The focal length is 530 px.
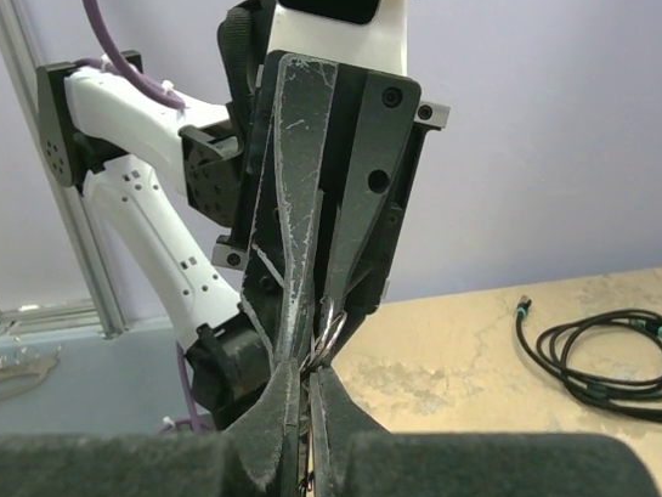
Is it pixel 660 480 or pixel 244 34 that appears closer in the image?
pixel 244 34

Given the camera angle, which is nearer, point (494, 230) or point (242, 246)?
point (242, 246)

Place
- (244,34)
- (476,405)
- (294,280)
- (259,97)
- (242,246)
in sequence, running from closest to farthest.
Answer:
(294,280)
(259,97)
(242,246)
(244,34)
(476,405)

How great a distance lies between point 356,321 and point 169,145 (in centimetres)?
23.3

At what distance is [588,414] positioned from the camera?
53.1 cm

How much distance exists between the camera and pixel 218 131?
14.22 inches

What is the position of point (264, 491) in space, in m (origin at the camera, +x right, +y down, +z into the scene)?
(-0.006, 0.021, 0.046)

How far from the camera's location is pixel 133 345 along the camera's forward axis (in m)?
0.776

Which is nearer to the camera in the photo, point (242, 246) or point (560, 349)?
point (242, 246)

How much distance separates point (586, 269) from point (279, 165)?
2.404ft

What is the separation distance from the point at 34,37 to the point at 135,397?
481mm

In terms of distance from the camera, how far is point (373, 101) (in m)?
0.195

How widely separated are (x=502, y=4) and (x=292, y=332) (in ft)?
2.076

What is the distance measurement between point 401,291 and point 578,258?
0.266 meters

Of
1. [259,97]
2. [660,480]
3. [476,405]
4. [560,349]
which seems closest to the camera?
[259,97]

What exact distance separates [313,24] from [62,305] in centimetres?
88.0

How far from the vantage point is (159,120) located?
0.385 meters

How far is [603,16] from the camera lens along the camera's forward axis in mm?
664

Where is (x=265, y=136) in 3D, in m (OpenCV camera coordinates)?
(-0.026, -0.044, 0.209)

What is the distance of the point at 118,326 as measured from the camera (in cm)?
81.4

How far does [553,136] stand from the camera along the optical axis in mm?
721

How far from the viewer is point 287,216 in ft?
0.586

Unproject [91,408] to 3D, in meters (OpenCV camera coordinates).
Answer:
(-0.303, 0.203, 0.651)
